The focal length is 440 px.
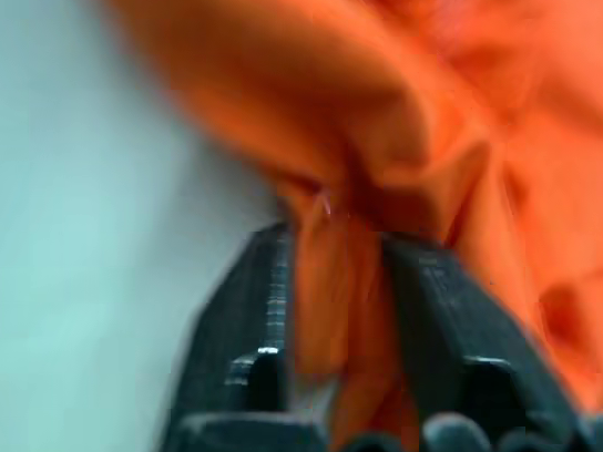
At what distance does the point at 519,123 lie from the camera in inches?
4.35

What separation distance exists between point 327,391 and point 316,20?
0.252ft

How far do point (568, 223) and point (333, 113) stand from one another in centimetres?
7.2

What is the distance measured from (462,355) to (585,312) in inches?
2.54

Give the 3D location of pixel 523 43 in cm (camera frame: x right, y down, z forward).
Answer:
(5.7, -4.6, 10.8)

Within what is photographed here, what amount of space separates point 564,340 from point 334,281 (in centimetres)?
6.0

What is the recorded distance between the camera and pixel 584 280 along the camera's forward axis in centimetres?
10.9

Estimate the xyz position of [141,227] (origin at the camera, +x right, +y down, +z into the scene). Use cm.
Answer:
(-3.7, 0.0, 10.0)

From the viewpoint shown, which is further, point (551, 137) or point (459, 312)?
point (551, 137)

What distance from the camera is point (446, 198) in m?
0.083

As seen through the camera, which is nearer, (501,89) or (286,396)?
(286,396)

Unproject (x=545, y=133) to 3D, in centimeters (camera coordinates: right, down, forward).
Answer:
(6.5, -2.5, 11.3)

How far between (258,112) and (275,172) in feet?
0.046

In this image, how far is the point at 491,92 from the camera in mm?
108

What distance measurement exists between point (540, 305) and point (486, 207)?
39 mm

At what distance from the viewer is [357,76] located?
0.076m

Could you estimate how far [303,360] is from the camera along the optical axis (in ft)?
0.302

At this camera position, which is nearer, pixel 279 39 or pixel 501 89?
pixel 279 39

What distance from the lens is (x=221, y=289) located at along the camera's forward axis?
72mm

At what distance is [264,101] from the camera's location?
86 mm

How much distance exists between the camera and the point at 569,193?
113 mm
